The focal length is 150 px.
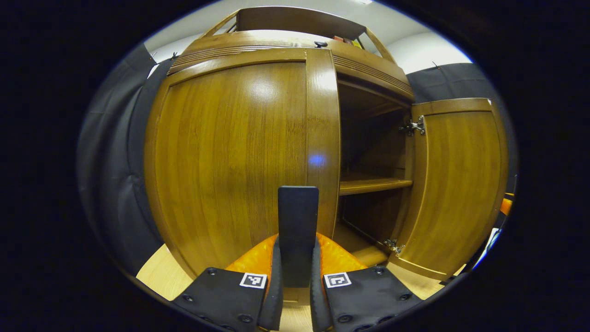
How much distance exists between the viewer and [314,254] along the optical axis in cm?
9.0

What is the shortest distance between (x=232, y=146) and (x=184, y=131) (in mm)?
71

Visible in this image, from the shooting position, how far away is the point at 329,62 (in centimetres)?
14.4

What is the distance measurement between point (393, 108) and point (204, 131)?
1.351ft

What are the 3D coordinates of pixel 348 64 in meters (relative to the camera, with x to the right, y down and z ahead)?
(0.106, -0.233, 0.208)

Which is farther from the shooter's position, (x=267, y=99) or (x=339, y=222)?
(x=339, y=222)

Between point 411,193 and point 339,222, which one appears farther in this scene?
point 339,222

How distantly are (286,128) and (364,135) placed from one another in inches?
16.19

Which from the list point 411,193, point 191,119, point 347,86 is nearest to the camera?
point 191,119

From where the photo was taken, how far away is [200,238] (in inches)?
6.01

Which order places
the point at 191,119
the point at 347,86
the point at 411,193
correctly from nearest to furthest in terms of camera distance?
1. the point at 191,119
2. the point at 347,86
3. the point at 411,193

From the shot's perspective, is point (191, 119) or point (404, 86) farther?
point (404, 86)

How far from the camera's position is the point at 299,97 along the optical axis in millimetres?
150

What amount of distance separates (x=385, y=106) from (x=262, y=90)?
316mm

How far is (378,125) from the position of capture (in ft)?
1.281

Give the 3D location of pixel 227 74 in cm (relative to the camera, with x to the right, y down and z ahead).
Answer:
(-8.3, -13.2, 13.5)

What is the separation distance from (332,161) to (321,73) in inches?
4.91

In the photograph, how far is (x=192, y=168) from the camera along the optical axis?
14.4 cm

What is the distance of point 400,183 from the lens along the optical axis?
27.8cm

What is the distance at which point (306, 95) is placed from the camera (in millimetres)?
149

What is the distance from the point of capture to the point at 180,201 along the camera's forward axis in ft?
0.475

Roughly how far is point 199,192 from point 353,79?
32.5cm

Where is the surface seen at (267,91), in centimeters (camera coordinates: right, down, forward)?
(-3.1, -9.8, 14.5)
